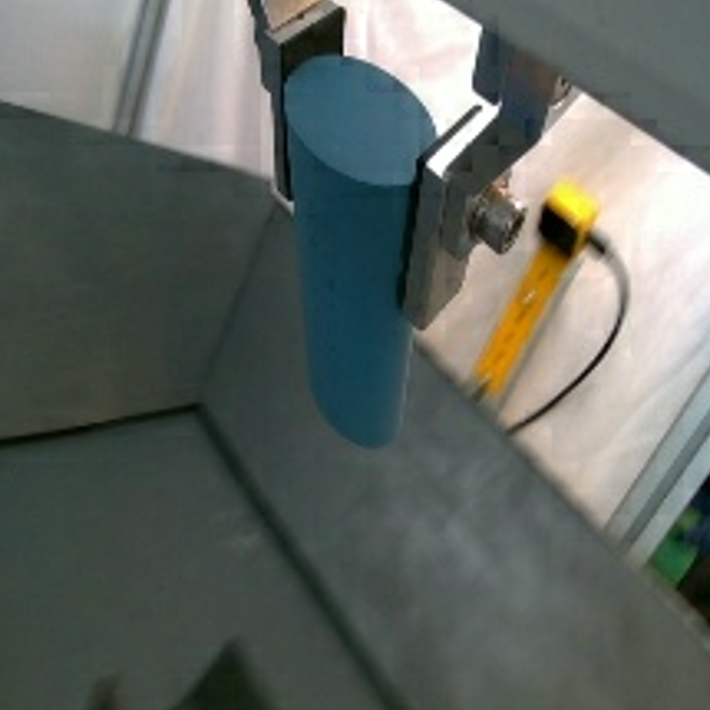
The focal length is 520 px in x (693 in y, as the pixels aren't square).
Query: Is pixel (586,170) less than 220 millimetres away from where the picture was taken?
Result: no
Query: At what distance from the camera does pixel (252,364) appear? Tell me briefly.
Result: Approximately 552 millimetres.
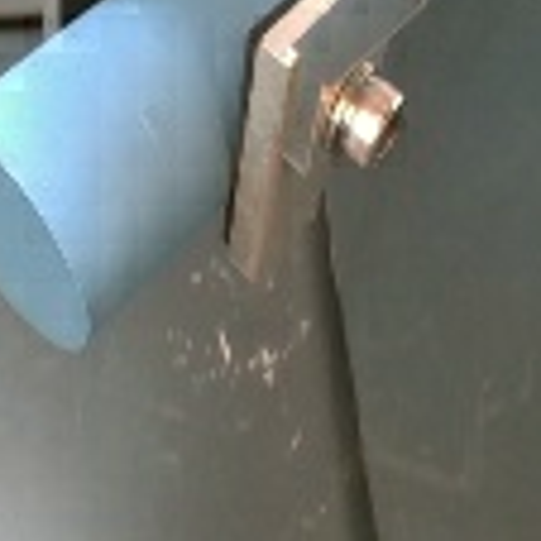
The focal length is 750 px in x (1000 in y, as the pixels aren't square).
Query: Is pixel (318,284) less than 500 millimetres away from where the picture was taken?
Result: yes
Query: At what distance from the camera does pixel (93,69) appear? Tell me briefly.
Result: Approximately 124 millimetres.
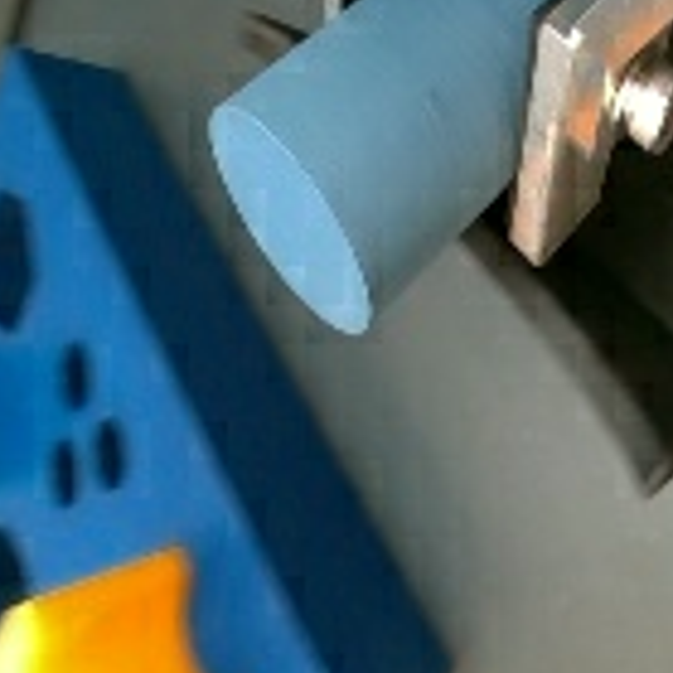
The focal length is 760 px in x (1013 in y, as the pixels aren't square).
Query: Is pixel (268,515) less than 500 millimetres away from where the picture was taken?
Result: yes
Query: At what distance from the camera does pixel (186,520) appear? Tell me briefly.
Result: Approximately 238 millimetres.
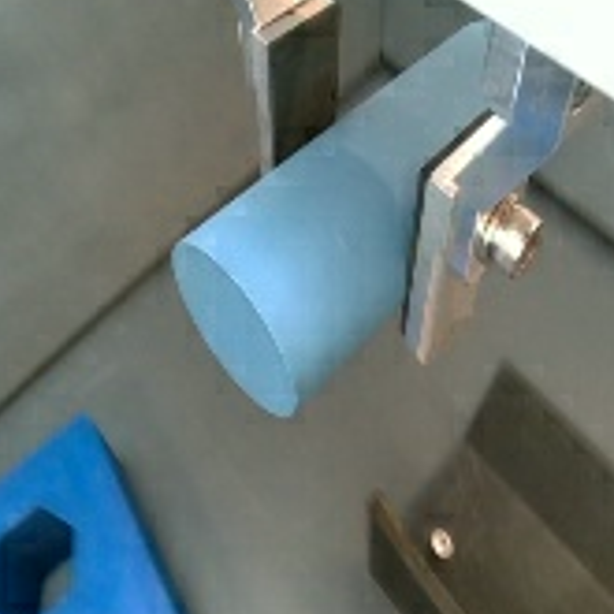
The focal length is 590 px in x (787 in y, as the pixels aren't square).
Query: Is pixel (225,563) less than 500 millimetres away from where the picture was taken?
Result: yes
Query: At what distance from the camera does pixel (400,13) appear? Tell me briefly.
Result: Approximately 455 millimetres.
